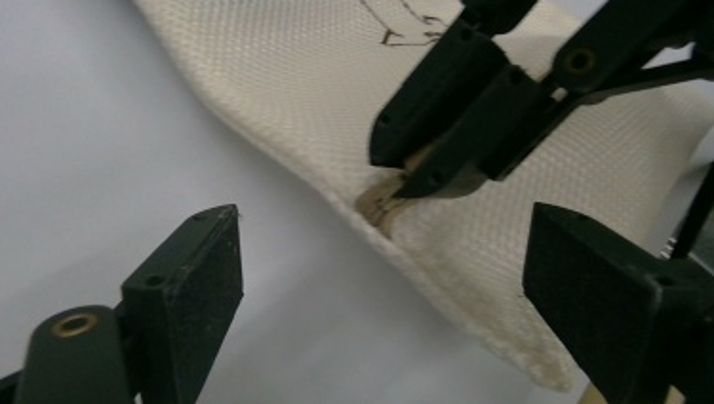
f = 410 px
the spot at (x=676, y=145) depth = 22.8 centimeters.
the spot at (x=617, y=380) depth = 6.8 centimeters.
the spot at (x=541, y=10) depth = 31.4 centimeters.
